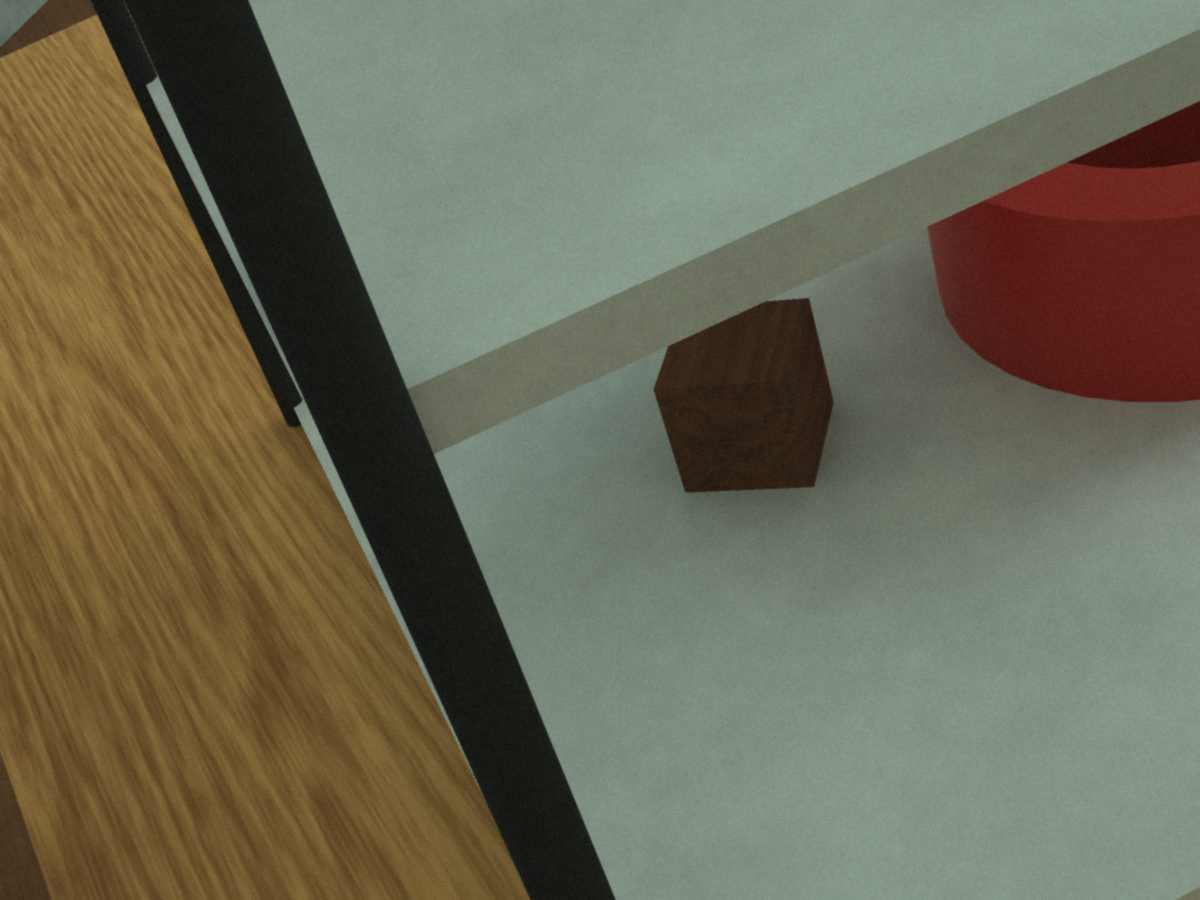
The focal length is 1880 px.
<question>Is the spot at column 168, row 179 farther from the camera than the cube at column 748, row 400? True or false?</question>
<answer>True.</answer>
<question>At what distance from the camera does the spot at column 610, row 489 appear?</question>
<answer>About 44.2 cm.</answer>
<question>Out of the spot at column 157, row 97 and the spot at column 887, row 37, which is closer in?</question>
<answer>The spot at column 887, row 37.</answer>
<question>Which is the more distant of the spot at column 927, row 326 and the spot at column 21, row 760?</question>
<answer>The spot at column 21, row 760.</answer>
